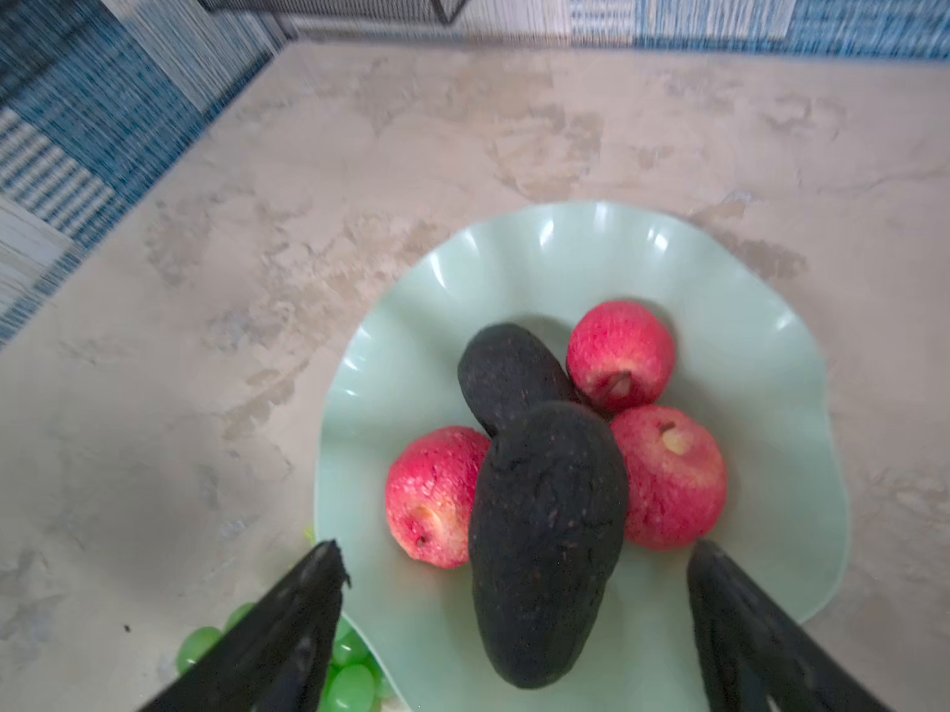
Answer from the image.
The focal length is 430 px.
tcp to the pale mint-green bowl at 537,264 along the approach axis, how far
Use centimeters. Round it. 18 cm along the approach axis.
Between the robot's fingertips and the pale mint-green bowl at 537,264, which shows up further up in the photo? In the photo, the pale mint-green bowl at 537,264 appears further up.
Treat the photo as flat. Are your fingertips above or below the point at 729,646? In the photo, the fingertips are above the point at 729,646.
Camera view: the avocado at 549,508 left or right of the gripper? Right.
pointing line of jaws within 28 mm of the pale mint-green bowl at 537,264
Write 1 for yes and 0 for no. 1
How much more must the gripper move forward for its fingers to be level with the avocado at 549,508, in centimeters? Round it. Looks like 4 cm.
